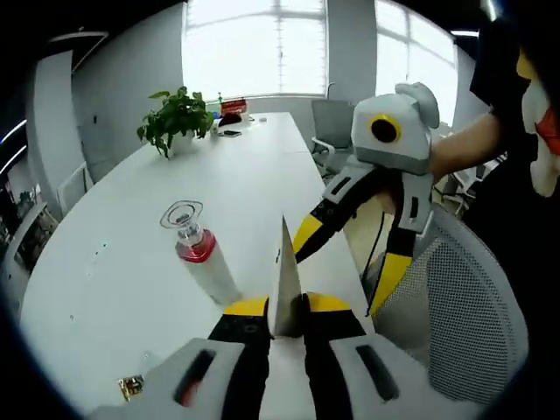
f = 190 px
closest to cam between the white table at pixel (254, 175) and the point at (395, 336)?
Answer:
the point at (395, 336)
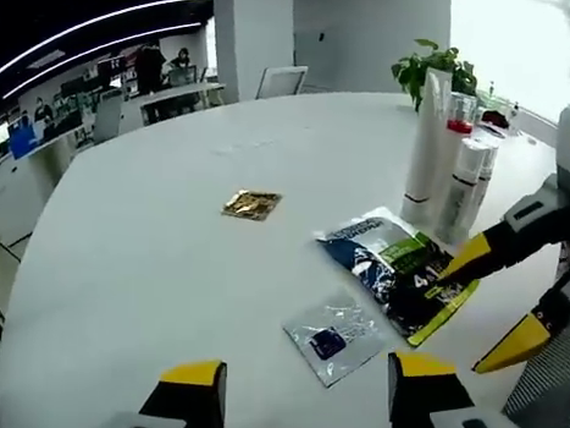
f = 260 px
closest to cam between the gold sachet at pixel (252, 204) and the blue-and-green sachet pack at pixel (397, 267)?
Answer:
the blue-and-green sachet pack
